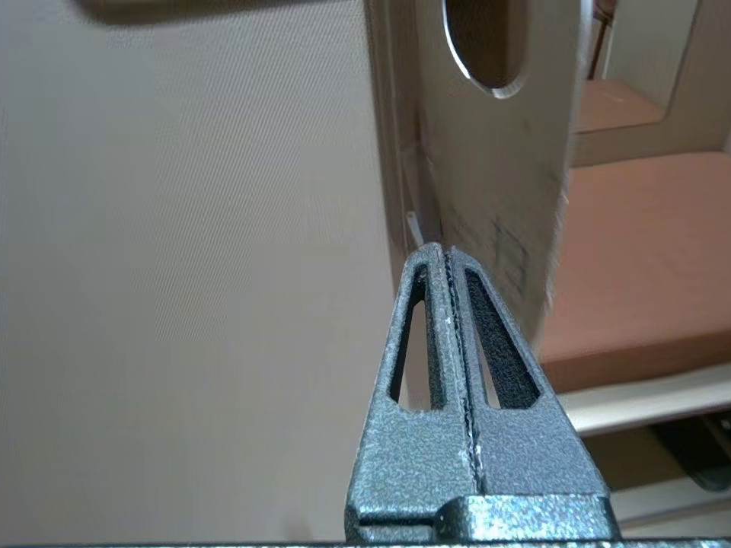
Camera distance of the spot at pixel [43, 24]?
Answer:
The spot at pixel [43, 24] sits about 20.4 cm away.
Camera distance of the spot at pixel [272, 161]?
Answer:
The spot at pixel [272, 161] sits about 25.3 cm away.
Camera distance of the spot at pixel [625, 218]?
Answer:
The spot at pixel [625, 218] sits about 83.3 cm away.
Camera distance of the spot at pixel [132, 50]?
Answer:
The spot at pixel [132, 50] sits about 21.4 cm away.
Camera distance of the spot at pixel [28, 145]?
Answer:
The spot at pixel [28, 145] sits about 23.1 cm away.
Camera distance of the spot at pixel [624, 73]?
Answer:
The spot at pixel [624, 73] sits about 101.5 cm away.
